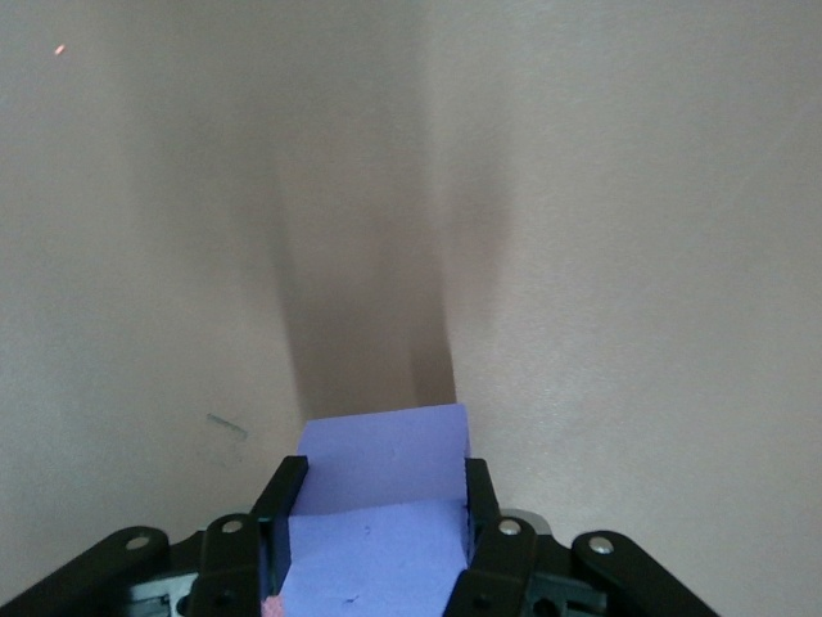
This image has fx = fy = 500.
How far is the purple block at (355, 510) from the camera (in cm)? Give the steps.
Physical span ≈ 4.7 cm
Opposite edges: (292, 510), (466, 510)
Span in pixels = 466 − 292 = 174 px
Depth = focal length × physical span ÷ span in pixels = 500 × 4.7 ÷ 174 = 13.5 cm
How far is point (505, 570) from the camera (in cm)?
9.5
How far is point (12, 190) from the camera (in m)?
0.202
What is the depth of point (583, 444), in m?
0.214
